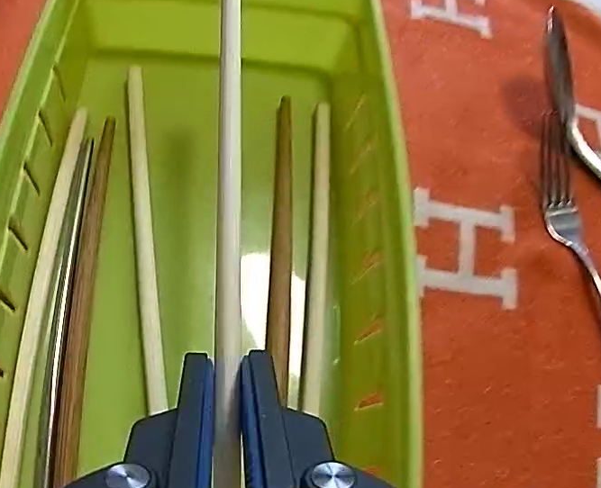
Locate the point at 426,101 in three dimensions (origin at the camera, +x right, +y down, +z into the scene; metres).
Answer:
(0.057, -0.062, 0.237)

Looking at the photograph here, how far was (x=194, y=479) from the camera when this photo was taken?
8.0 centimetres

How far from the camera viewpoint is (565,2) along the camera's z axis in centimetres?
30.1

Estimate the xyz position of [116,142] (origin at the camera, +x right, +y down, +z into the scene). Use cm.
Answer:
(-6.7, -3.7, 19.4)

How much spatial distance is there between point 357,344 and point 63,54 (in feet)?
0.463

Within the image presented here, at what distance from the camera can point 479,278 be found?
203 mm

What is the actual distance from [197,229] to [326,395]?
7.0cm

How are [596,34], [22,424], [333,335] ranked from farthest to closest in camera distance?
1. [596,34]
2. [333,335]
3. [22,424]

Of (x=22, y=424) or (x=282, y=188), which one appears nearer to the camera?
(x=22, y=424)

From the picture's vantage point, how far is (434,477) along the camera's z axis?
0.168 m

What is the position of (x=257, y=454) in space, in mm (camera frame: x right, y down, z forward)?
(-6, 35, 89)

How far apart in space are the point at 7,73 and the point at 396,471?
8.11 inches

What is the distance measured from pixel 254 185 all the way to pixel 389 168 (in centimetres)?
5.5

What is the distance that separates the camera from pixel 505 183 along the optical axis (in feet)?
0.741

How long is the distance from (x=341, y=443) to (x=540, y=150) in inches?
6.40

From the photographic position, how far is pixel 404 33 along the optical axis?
25.4 cm

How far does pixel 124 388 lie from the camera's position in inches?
6.20

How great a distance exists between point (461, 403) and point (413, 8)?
19.3 cm

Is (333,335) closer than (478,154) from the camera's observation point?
Yes

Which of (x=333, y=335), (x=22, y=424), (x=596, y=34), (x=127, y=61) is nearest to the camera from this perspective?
(x=22, y=424)

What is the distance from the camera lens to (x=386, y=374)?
14.5 centimetres

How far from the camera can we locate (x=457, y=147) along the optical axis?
0.228m

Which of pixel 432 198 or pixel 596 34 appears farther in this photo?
pixel 596 34
